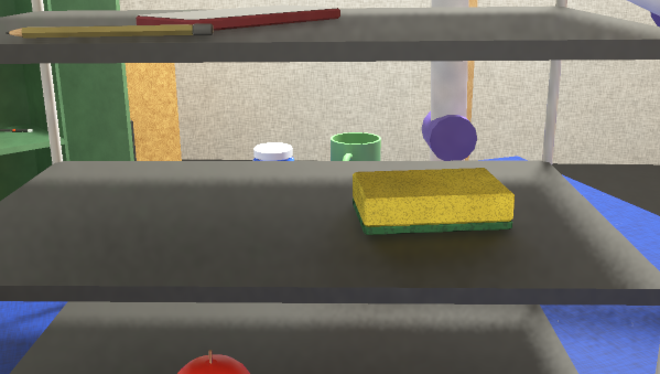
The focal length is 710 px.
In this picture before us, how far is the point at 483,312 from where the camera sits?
2.439ft

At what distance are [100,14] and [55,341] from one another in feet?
1.033

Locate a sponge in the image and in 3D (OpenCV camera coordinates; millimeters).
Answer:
(431, 201), at (76, 11, 533)

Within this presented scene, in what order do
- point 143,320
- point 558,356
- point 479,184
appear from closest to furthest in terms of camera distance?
point 479,184 → point 558,356 → point 143,320

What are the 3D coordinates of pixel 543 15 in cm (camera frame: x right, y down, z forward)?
(17.0, -13.6, 57.2)

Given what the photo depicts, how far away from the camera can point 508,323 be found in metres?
0.721

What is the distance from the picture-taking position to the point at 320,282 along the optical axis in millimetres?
458

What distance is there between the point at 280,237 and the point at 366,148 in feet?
1.817

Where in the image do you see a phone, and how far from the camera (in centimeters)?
[242,17], 49.3 centimeters

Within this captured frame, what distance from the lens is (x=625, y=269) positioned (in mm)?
475

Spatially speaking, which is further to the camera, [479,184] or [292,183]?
[292,183]

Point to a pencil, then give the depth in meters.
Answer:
[114,31], 0.439 meters

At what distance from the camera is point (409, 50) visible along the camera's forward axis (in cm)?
40.6

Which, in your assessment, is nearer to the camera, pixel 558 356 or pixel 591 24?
pixel 591 24

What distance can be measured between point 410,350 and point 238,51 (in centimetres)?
37.4

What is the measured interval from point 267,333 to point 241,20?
33.5 cm

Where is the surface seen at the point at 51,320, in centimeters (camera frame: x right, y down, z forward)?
(-29.7, 14.2, 75.4)

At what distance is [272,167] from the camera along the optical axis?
2.350 feet

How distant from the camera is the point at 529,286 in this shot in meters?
0.452

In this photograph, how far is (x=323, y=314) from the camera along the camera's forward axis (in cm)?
74.0
